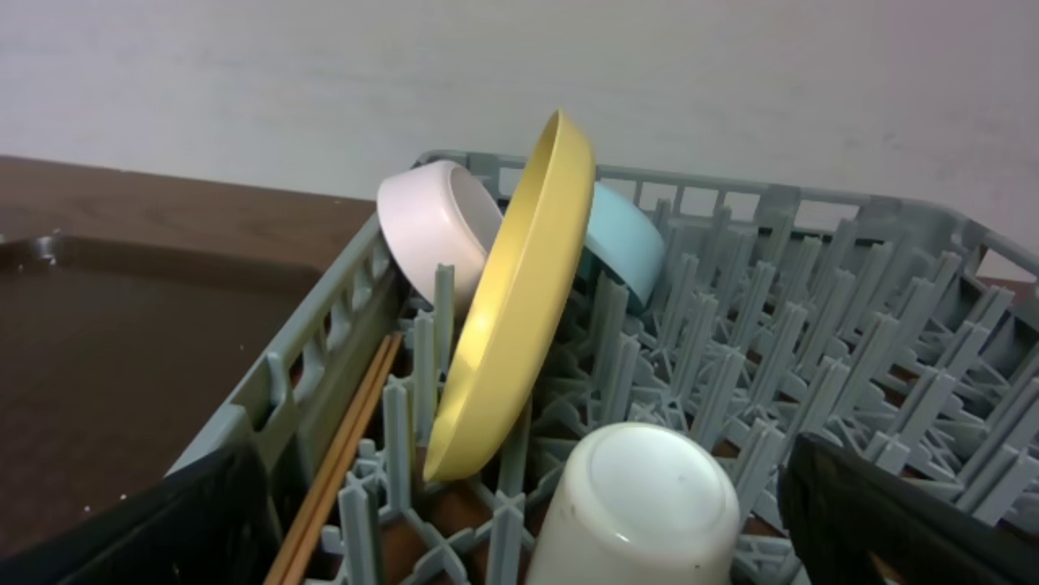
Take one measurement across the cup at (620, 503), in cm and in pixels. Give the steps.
Physical size ≈ 6.1 cm
Edges: (551, 503), (737, 503)
Apparent size = 737 - 551 = 186 px
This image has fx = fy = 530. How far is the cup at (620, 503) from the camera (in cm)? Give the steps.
Depth = focal length * physical size / apparent size = 530 * 6.1 / 186 = 17.4 cm
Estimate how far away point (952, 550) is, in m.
0.06
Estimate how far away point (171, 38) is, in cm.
56.3
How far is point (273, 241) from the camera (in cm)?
52.0
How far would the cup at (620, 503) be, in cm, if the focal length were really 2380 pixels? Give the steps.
Depth = focal length * physical size / apparent size = 2380 * 6.1 / 186 = 78.1 cm
